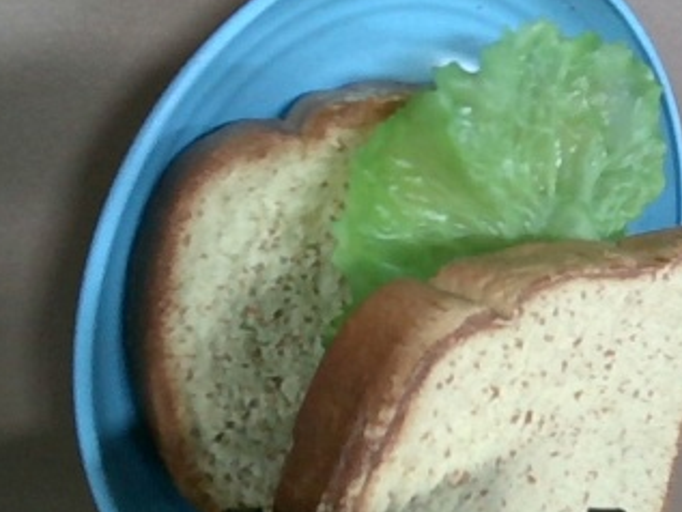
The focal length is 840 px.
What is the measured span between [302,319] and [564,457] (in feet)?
0.225

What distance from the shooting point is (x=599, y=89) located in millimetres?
204

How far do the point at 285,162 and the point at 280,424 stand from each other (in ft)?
0.209

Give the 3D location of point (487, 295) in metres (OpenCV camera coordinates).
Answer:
(0.028, 0.008, 0.160)

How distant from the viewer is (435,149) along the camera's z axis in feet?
0.623

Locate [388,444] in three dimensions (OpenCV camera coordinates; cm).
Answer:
(0.8, 3.2, 14.4)

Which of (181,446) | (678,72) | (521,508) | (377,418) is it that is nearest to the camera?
(377,418)

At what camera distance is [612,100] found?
0.207 meters

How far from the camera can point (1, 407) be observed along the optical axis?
195mm

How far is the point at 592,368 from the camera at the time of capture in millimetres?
175

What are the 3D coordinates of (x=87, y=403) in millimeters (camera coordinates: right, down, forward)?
(-50, 29, 177)

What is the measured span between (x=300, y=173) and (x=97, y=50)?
0.049 meters

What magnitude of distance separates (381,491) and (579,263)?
0.202 feet

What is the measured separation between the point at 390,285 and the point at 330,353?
0.059 ft

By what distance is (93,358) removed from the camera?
17.9 cm

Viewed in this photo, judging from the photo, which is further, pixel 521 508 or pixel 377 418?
pixel 521 508

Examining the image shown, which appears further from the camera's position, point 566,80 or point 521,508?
point 566,80

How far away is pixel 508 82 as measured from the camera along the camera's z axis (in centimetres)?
19.3

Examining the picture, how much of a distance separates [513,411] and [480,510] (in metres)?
0.021

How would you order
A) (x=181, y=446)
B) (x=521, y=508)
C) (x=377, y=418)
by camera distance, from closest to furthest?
1. (x=377, y=418)
2. (x=521, y=508)
3. (x=181, y=446)

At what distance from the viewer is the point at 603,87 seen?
0.673 feet

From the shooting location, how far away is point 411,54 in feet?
0.719
